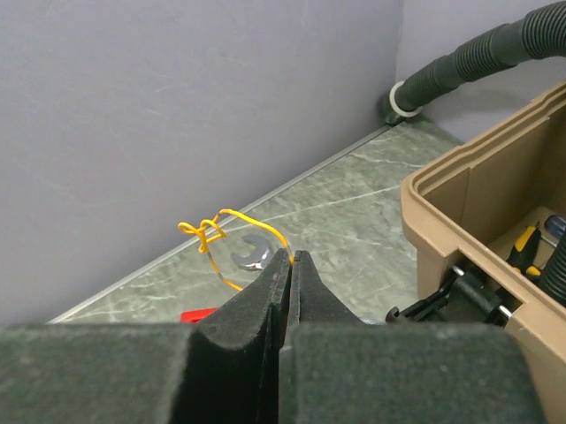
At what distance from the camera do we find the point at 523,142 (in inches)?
12.35

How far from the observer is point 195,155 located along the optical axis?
19.66 inches

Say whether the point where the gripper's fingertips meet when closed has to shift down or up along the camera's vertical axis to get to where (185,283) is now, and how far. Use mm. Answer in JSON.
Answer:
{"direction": "down", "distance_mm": 72}

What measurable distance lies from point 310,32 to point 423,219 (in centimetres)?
32.6

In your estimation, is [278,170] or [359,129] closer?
[278,170]

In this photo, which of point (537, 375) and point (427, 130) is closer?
point (537, 375)

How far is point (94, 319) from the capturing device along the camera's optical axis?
1.583 ft

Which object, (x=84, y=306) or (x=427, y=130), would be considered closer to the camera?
(x=84, y=306)

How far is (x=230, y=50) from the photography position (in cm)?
44.1

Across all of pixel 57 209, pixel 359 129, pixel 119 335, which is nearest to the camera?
pixel 119 335

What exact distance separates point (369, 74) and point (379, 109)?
6.5 centimetres

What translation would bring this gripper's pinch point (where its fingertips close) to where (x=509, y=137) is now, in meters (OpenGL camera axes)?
(0.185, 0.080, -0.157)

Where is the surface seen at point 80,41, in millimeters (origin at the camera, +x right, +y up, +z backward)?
(-187, 158, -364)

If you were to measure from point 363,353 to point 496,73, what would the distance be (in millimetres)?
513

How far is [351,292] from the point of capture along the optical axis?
429 millimetres

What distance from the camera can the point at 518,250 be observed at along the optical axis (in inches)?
15.50

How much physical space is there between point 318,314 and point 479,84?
0.49 meters

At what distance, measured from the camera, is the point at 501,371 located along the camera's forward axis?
30mm

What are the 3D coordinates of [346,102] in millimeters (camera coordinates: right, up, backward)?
(98, 169, -584)

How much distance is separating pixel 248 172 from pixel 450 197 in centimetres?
31.8

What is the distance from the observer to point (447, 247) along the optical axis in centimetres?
24.3

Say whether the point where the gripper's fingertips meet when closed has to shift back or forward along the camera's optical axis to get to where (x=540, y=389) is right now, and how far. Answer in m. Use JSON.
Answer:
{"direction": "forward", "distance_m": 0.120}

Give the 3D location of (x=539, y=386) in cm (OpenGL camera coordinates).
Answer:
(18.9, -12.8, -26.8)

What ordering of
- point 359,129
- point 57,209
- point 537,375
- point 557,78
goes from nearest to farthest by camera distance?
point 537,375
point 557,78
point 57,209
point 359,129

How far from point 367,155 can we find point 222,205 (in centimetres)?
22.8

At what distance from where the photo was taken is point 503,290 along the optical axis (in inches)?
9.01

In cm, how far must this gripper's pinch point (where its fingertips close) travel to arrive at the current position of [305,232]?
34.9
